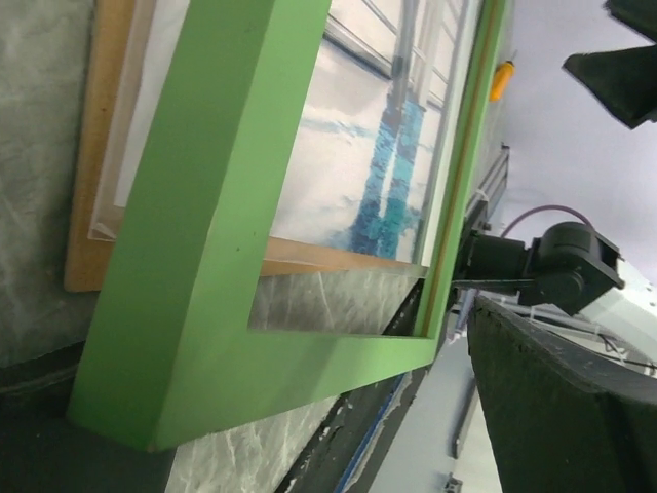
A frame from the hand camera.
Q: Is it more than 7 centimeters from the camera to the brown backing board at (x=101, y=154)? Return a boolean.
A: true
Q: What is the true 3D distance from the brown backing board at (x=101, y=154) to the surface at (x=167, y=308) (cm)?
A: about 5.6 centimeters
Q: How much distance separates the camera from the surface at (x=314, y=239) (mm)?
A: about 207 millimeters
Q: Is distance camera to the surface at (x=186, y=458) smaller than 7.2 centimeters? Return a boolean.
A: false
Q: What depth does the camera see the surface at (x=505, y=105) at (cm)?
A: about 64.0 centimeters
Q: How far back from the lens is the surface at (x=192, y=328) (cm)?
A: about 7.9 centimeters
